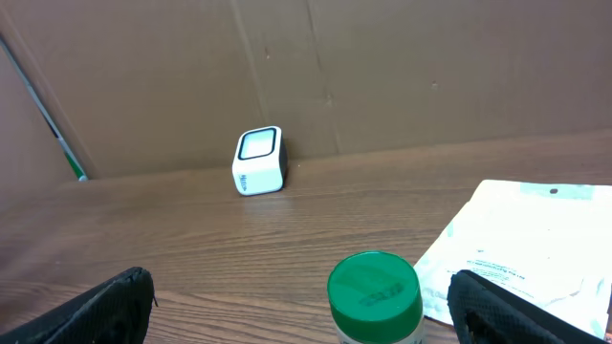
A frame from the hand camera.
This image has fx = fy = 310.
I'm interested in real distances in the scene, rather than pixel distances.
Q1. Based on this photo, what's the distance between point x=65, y=160 and point x=340, y=257?
A1. about 1057 millimeters

Q2. Is the camera more than 400 millimeters away from point x=198, y=54? Reply YES or NO.
A2. YES

Q3. Estimate the real-world distance between point x=501, y=173 and point x=559, y=171.
A3. about 69 millimeters

Q4. Which has the larger depth value, point x=340, y=257 or point x=321, y=308?
A4. point x=340, y=257

